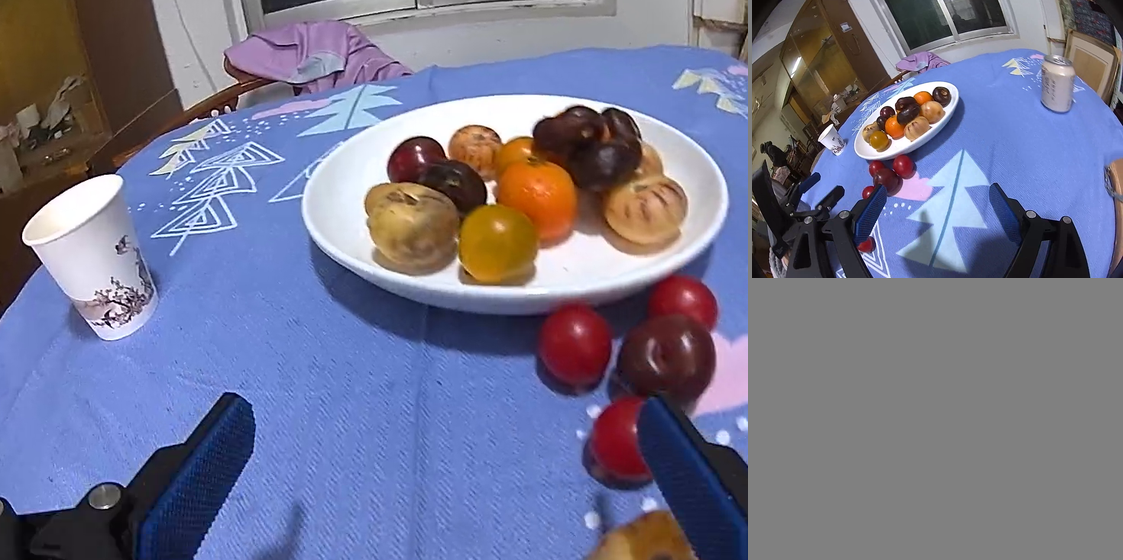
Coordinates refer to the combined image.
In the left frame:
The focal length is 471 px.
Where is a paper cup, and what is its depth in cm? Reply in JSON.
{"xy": [92, 257], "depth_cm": 20.5}
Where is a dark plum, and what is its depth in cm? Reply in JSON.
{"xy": [667, 356], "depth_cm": 15.5}
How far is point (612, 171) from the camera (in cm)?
22.8
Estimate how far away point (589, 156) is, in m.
0.232
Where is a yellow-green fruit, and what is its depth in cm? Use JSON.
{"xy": [497, 245], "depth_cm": 21.1}
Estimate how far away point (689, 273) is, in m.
0.232
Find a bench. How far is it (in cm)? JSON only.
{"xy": [375, 528], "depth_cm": 14.7}
